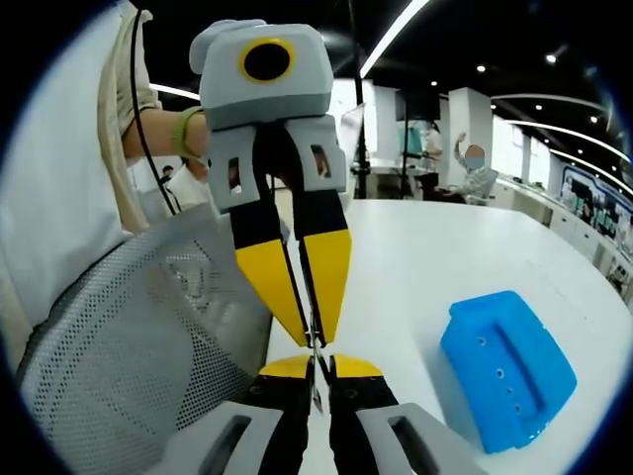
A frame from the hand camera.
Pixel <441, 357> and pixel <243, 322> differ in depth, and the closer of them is pixel <441, 357>.
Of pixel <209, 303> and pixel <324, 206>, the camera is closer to pixel <324, 206>.
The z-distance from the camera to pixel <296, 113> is 0.105 m.
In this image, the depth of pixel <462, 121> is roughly 2.481 m.
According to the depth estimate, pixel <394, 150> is 3.783 m from the camera.
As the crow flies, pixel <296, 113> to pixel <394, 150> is 4.508 m.
